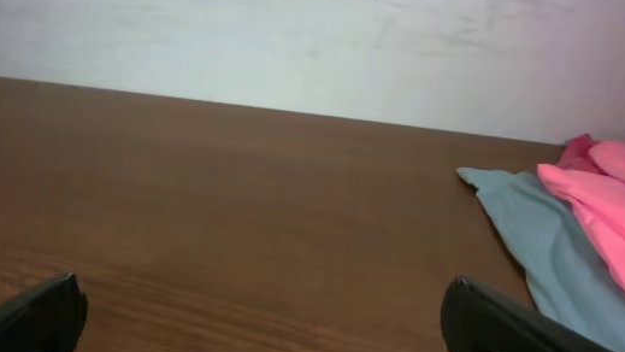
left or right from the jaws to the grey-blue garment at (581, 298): right
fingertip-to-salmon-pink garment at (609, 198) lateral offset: right by 13.4 inches
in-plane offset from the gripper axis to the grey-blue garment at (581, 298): right by 9.9 inches; down by 6.4 inches
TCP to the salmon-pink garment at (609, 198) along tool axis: 10.1 inches
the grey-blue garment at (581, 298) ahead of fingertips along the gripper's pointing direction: 6.3 inches
